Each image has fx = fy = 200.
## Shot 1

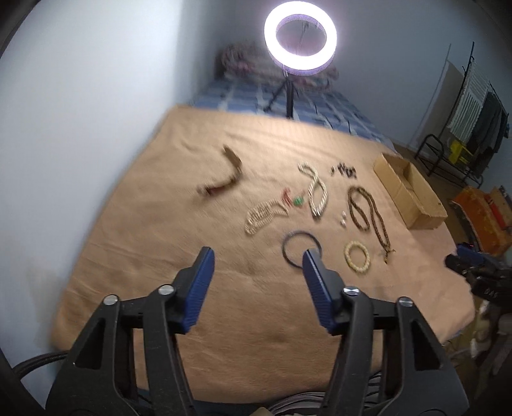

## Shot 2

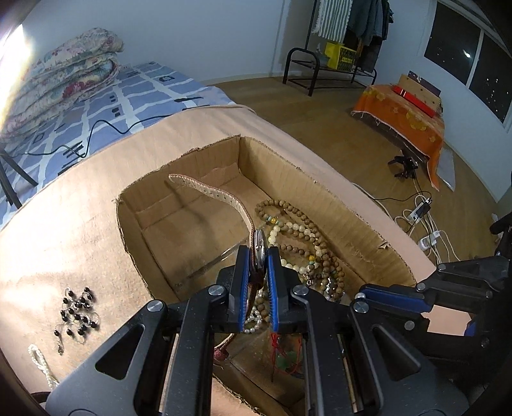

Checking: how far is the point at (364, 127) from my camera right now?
About 1205 mm
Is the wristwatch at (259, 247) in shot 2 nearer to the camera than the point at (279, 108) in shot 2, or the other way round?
The wristwatch at (259, 247) in shot 2
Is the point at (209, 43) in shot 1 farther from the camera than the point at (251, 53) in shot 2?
No
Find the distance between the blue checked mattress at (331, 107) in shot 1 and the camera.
About 1011 mm
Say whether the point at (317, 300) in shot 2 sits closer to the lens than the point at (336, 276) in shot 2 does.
Yes
